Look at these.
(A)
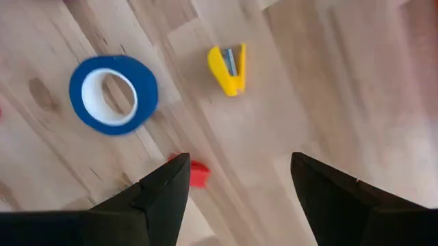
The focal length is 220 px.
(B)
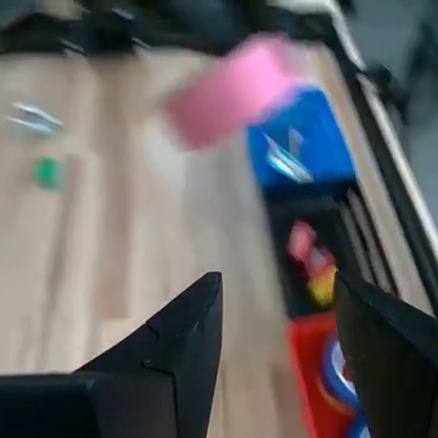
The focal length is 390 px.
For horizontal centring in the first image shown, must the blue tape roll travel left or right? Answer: right
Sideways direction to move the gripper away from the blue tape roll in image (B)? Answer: left
